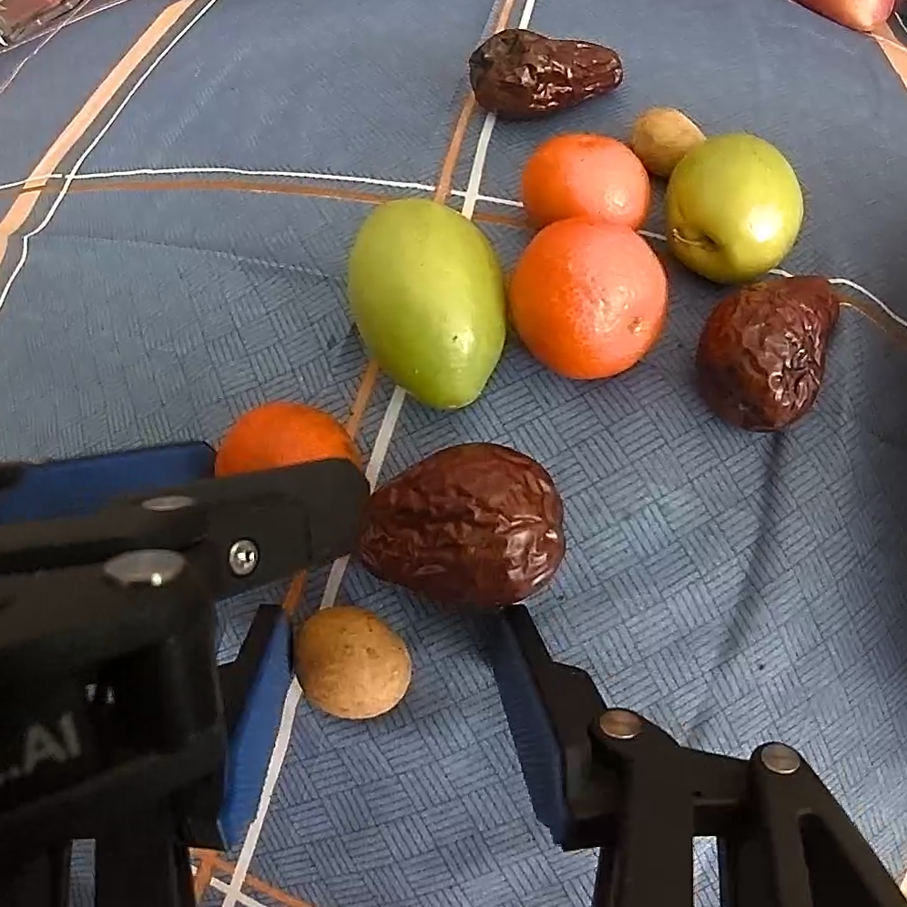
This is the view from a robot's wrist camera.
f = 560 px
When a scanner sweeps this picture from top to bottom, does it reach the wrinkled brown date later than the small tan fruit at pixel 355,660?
no

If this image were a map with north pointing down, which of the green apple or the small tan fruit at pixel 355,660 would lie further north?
the small tan fruit

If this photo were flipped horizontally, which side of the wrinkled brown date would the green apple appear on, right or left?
left

